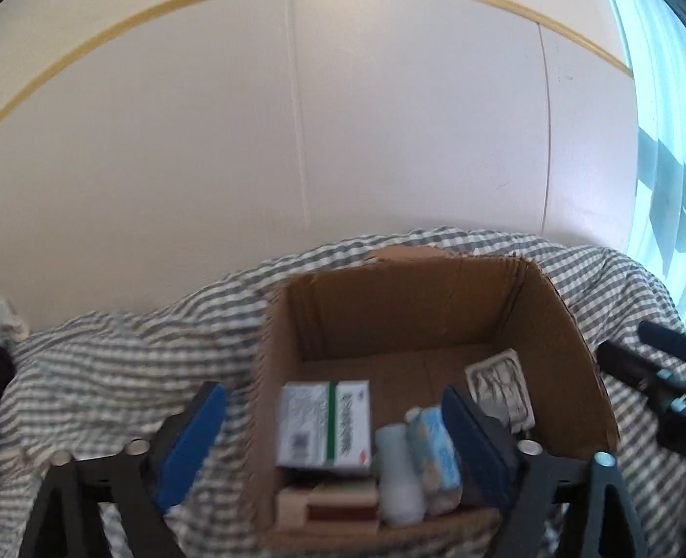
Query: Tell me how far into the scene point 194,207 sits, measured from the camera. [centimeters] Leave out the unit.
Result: 36.2
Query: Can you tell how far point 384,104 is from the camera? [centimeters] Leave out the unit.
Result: 33.5
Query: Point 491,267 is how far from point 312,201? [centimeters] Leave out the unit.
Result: 23.2
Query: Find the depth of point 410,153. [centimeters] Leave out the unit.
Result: 36.7
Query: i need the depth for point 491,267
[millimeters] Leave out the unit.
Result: 282
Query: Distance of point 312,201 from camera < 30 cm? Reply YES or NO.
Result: NO
